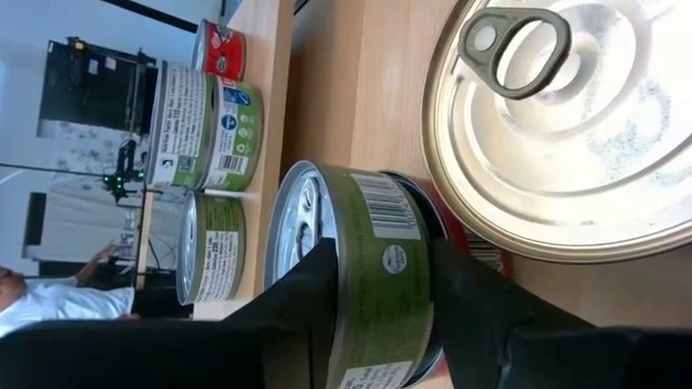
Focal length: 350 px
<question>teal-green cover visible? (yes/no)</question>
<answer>No.</answer>
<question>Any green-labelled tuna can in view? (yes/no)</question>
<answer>Yes.</answer>
